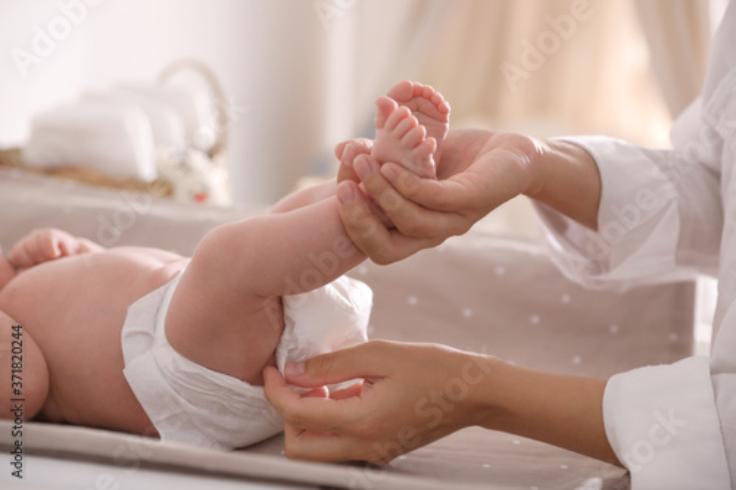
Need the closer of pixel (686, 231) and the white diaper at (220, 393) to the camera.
Going with the white diaper at (220, 393).
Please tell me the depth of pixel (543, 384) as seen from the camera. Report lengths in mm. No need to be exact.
I'd say 816 mm.
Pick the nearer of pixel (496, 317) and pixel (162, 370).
Pixel (162, 370) is closer.
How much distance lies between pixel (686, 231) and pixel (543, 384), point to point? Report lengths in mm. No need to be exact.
roughly 239 mm
